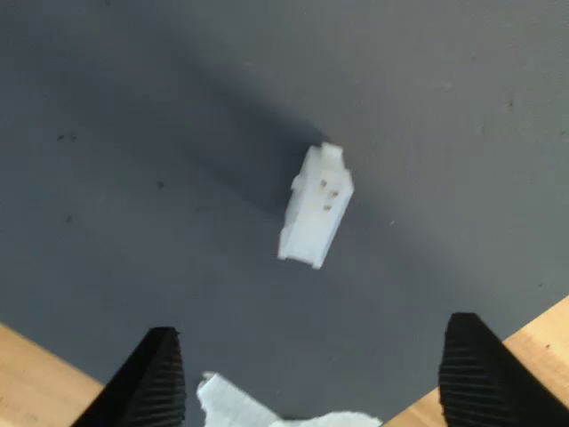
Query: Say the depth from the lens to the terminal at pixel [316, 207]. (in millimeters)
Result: 142 millimeters.
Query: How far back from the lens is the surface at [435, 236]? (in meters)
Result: 0.167 meters.
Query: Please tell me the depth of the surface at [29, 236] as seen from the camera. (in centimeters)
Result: 16.8 centimeters.
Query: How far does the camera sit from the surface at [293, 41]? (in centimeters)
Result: 14.1 centimeters.
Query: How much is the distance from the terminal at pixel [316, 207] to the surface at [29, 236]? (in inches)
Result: 3.6 inches.
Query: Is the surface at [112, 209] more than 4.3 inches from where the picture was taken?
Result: Yes.
